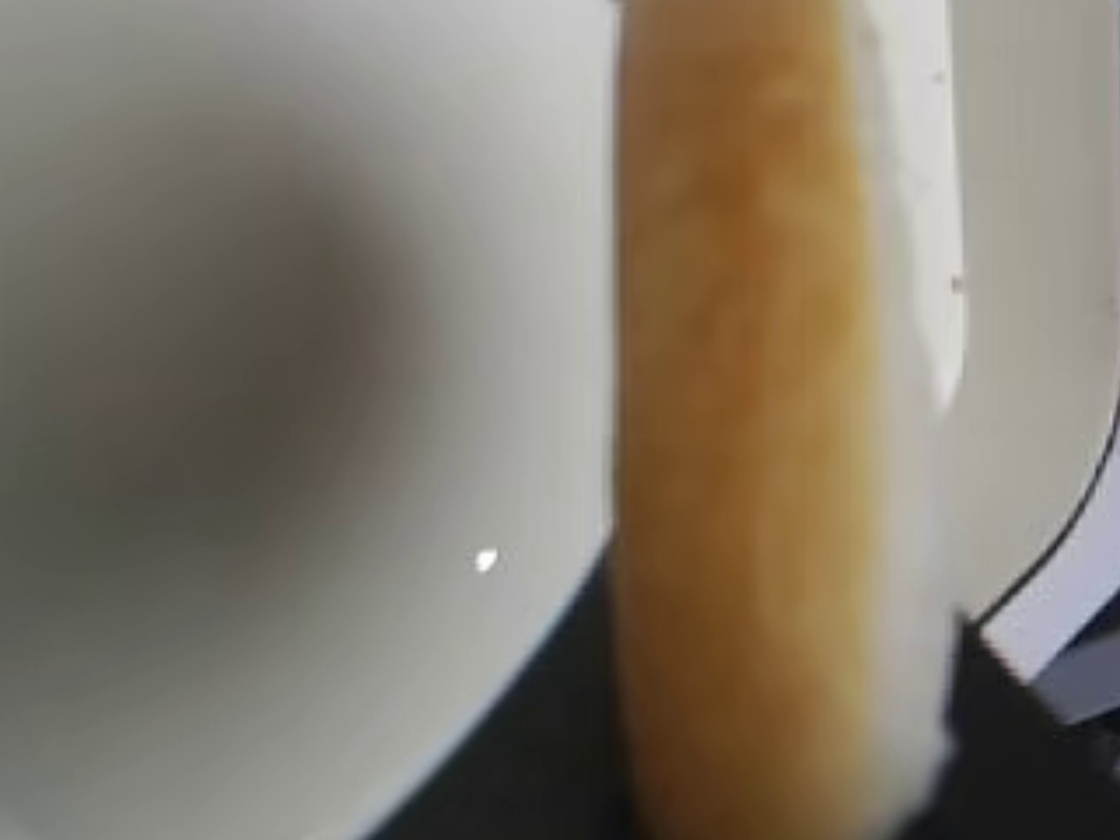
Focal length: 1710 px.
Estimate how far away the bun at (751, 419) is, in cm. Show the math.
True size: about 1.5 cm
Edges: (616, 429), (930, 408)
Size in pixels = sqrt((930 - 616)^2 + (429 - 408)^2) = 315 px
Depth = focal length * true size / size in pixels = 1710 * 1.5 / 315 = 8.1 cm
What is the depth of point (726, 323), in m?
0.078
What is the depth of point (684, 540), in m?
0.076
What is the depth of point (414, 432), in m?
0.191
